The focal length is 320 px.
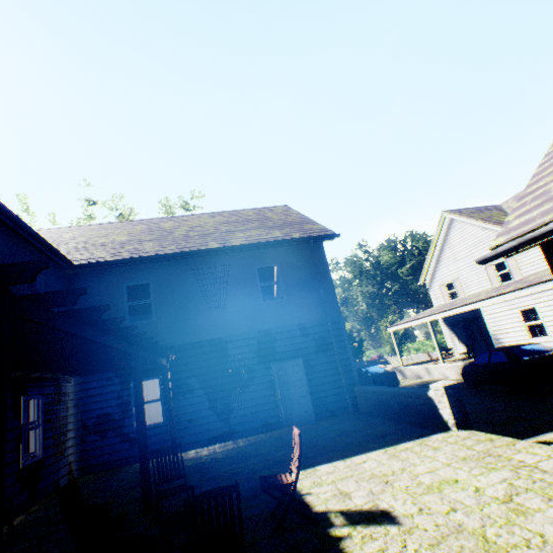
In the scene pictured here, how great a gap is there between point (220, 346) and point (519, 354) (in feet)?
36.2

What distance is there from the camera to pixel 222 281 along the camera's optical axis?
41.4 feet

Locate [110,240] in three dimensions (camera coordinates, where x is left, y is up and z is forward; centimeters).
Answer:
(750, 161, 1428)

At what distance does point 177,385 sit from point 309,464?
5933 mm

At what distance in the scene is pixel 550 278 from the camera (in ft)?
49.5

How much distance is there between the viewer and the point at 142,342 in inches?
268

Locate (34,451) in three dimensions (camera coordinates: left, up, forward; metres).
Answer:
(6.40, -4.62, 8.32)

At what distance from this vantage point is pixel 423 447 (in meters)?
6.72

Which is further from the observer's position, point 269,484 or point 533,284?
point 533,284

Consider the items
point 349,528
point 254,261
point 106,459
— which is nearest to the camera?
point 349,528

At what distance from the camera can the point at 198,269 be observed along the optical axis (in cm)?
1254

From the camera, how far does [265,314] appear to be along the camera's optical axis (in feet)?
41.2

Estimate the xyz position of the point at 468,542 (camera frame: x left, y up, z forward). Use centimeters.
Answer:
(-198, -276, 348)

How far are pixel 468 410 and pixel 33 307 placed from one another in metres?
12.7

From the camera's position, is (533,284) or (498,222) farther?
(498,222)

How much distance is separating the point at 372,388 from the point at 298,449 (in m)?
7.05

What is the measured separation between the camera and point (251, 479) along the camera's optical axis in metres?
6.67

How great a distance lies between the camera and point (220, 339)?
1194cm

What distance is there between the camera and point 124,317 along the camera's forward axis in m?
4.64

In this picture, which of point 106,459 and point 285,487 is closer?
point 285,487

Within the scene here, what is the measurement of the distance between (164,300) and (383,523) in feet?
32.3

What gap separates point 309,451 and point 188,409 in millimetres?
4911

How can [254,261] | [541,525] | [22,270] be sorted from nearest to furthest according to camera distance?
[22,270] < [541,525] < [254,261]
